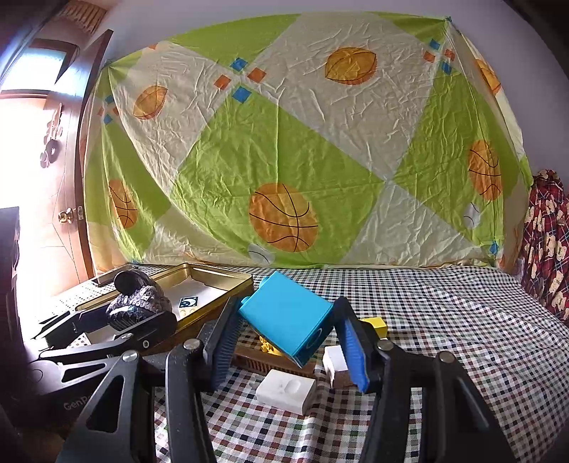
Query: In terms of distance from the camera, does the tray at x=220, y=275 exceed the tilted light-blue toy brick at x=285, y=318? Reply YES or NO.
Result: YES
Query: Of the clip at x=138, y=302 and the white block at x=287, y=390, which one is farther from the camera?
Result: the white block
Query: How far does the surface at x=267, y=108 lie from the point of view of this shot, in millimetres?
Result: 426 mm
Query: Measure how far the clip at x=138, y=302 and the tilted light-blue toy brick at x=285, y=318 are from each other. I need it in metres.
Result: 0.116 m
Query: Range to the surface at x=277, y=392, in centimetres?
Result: 16.6 cm
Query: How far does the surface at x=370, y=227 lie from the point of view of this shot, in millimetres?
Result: 462 mm
